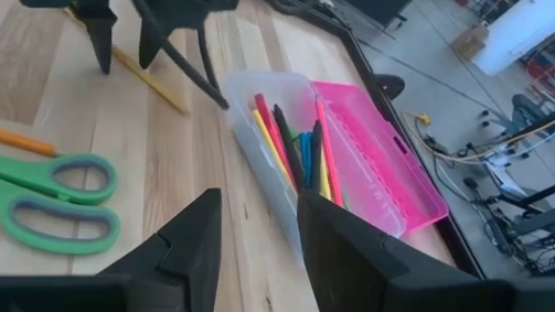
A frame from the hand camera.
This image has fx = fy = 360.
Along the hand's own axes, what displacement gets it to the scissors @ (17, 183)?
left 5.7 inches; down 2.0 inches; forward 4.3 inches

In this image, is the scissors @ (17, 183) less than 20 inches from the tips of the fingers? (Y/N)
Y

